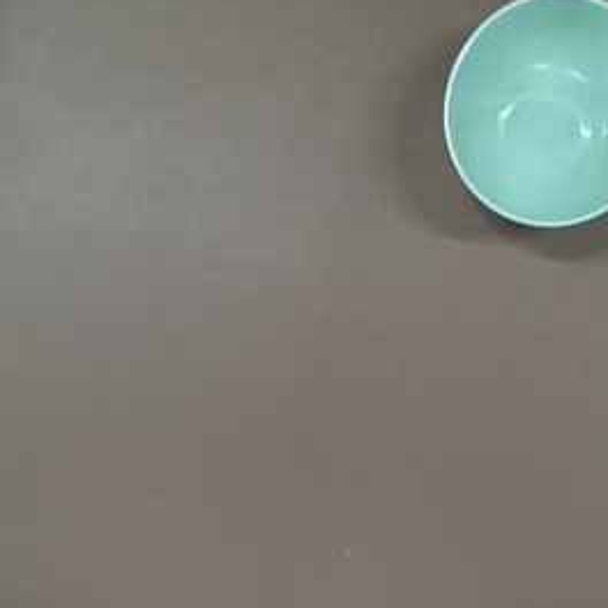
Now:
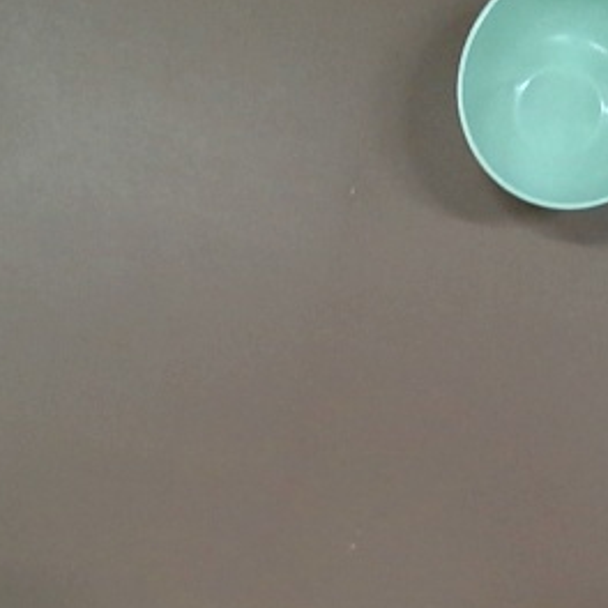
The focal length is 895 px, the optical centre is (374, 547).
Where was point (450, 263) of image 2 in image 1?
[439, 279]
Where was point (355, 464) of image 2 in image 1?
[350, 472]
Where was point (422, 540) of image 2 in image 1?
[415, 544]
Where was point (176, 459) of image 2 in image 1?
[178, 468]
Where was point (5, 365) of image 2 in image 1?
[14, 379]
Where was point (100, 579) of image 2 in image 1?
[104, 585]
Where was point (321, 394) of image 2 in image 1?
[317, 406]
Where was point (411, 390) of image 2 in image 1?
[403, 400]
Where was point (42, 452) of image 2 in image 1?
[49, 463]
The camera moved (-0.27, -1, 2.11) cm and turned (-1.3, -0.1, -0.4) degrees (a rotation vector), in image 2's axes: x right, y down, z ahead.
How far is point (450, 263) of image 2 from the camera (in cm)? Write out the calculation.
Same point in image 1: (439, 279)
Lens distortion: small
Corrected for the turn = (439, 279) rotated by (1.3, 0.1, 0.4) degrees = (443, 257)
Shift in x = 443 − 450 = -7 px, too small to triangulate
Depth by eye ≈ 52.8 cm
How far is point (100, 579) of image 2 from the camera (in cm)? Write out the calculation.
Same point in image 1: (104, 585)
Lens distortion: small
Corrected for the turn = (104, 585) rotated by (1.3, 0.1, 0.4) degrees = (106, 563)
Shift in y = 563 − 579 = -16 px
Pixels from centre = 563 − 547 = 16 px
Depth = (focal length × move down − pixels from centre × move ahead) ÷ shift = (895 × (-1) − 16 × 2.11) ÷ (-16) = (-895 − 33.76) ÷ (-16) = -928.76 ÷ (-16) = 58.0 cm
